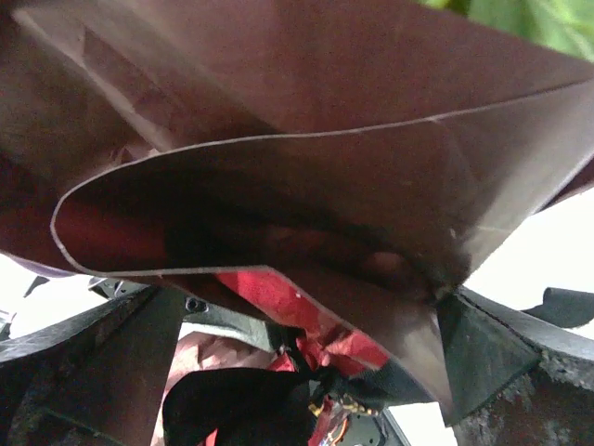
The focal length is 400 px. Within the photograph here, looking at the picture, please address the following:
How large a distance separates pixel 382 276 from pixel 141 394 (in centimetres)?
7.2

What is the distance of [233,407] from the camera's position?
11.5cm

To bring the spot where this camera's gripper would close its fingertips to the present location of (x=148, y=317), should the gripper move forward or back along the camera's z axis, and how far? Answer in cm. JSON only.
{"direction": "back", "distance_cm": 3.5}

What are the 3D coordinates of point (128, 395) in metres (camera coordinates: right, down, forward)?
(-0.043, 0.044, 0.101)

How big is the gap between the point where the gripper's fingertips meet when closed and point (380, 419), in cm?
41.7

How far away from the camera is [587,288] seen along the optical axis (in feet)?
1.172

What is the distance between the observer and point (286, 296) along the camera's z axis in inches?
4.42

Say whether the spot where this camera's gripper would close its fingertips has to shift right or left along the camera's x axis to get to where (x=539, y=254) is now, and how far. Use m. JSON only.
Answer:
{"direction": "right", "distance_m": 0.253}

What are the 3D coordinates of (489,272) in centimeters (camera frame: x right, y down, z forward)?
(22.1, 5.7, 45.5)

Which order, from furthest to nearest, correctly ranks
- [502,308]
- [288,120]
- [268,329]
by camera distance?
1. [268,329]
2. [502,308]
3. [288,120]

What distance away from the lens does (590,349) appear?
7.1cm

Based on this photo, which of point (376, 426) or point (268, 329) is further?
point (376, 426)

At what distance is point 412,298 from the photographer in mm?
112

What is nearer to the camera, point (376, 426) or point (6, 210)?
point (6, 210)

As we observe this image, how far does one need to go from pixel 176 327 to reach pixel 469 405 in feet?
0.310

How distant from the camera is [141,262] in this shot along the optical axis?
86 mm

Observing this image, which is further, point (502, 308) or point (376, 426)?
point (376, 426)

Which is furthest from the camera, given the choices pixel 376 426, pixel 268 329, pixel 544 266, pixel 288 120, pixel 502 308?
pixel 376 426

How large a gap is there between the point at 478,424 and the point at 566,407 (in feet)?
0.120

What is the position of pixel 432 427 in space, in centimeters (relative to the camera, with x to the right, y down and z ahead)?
(14.5, 22.0, 42.5)

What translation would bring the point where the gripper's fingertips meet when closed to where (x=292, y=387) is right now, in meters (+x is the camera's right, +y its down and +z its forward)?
(-0.002, 0.031, -0.026)

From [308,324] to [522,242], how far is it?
0.402 meters

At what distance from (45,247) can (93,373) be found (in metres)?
0.041

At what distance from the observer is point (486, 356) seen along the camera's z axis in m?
0.090

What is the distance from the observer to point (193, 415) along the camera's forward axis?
0.113 m

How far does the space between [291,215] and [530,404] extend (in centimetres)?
6.0

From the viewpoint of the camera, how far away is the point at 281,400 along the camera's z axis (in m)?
0.119
